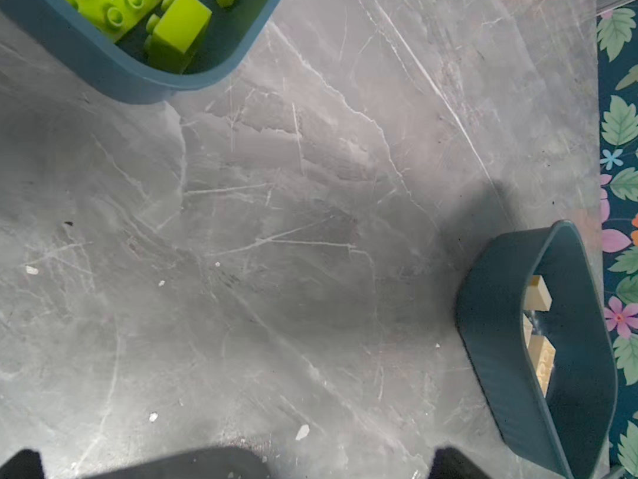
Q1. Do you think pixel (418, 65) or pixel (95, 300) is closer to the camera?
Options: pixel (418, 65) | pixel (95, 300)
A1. pixel (95, 300)

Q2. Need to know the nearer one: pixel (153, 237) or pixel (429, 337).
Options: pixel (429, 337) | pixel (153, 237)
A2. pixel (153, 237)

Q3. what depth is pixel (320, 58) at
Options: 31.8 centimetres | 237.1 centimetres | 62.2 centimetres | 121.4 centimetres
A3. 31.8 centimetres

